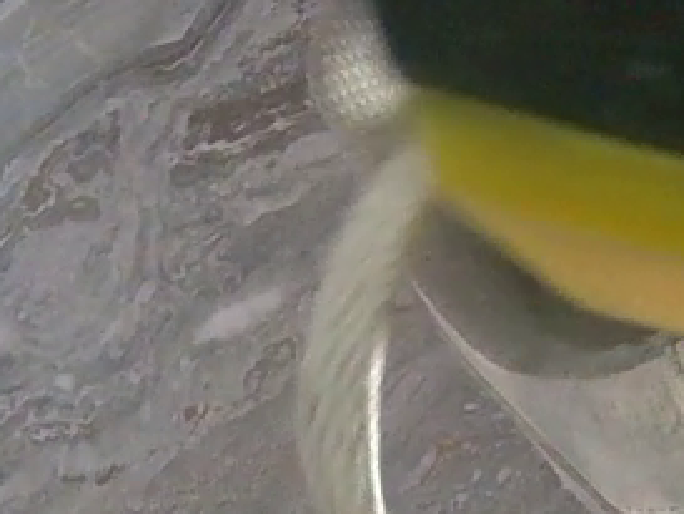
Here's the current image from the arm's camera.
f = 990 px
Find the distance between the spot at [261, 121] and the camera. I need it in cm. 36.2 centimetres
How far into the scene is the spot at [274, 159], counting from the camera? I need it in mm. 349 millimetres
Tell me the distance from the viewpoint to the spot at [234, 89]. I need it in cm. 38.0 centimetres
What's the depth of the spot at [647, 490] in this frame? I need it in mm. 139 millimetres
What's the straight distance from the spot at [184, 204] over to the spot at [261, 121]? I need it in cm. 4.0 centimetres
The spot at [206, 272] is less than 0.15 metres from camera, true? Nope
